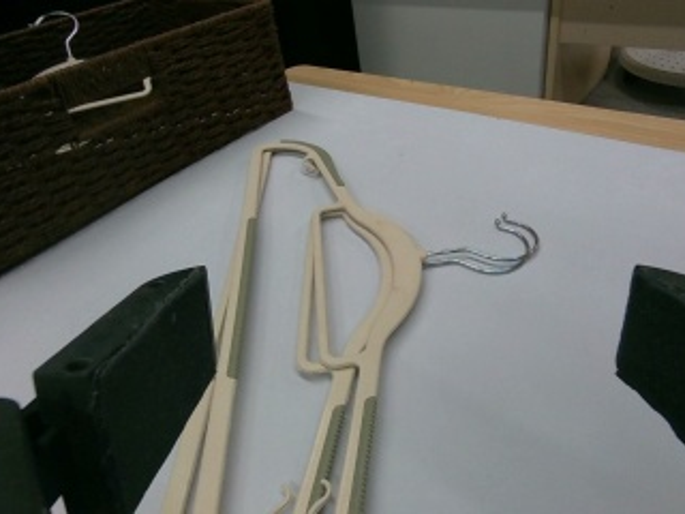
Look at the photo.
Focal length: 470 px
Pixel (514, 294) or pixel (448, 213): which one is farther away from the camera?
pixel (448, 213)
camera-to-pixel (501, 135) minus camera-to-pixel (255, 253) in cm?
6.4
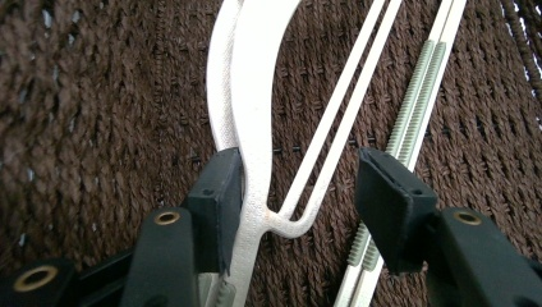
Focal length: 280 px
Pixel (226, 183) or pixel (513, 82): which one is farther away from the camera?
pixel (513, 82)
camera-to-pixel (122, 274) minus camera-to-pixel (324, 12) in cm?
-13.2
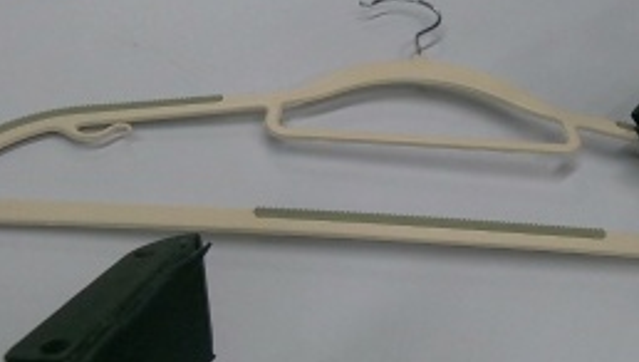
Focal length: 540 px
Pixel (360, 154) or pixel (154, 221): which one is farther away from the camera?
pixel (360, 154)
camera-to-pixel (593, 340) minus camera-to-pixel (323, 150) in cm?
-7.4
